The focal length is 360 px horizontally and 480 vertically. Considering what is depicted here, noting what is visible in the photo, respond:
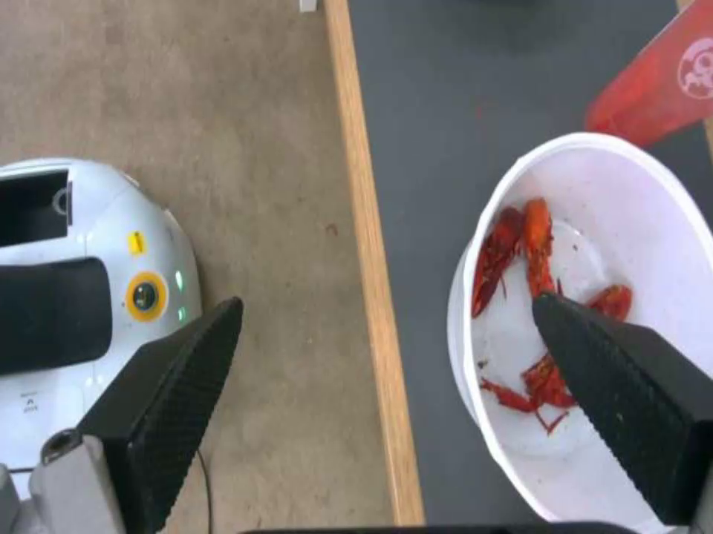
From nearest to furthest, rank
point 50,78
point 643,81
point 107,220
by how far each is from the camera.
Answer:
point 643,81
point 107,220
point 50,78

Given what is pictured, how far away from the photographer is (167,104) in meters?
1.088

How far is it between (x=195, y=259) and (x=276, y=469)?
0.516 meters

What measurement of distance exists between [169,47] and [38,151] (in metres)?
0.438

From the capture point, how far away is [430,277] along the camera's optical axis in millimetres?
357

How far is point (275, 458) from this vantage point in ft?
3.404

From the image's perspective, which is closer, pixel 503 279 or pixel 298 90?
pixel 503 279

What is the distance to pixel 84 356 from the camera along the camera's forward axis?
0.760 metres

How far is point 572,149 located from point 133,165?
1152 mm

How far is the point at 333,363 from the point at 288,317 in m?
0.168

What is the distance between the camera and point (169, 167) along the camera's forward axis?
1.073m

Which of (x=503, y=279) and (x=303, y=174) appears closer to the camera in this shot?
(x=503, y=279)

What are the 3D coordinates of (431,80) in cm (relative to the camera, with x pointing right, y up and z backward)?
(7.7, 14.9, -37.9)

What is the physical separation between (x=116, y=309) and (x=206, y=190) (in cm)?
39.0

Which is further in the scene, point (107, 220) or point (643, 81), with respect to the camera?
point (107, 220)

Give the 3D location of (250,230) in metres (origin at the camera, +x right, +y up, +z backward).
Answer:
(-0.323, 0.086, -1.084)

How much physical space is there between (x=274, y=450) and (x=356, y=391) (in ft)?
0.873

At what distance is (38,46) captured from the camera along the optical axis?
1064 mm

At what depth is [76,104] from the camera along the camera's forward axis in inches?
41.75

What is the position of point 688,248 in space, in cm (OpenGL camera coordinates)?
(28.3, 1.3, -30.7)

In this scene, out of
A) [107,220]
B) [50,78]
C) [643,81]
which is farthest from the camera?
[50,78]

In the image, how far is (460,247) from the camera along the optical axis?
365 millimetres

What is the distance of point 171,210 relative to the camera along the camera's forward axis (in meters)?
1.064
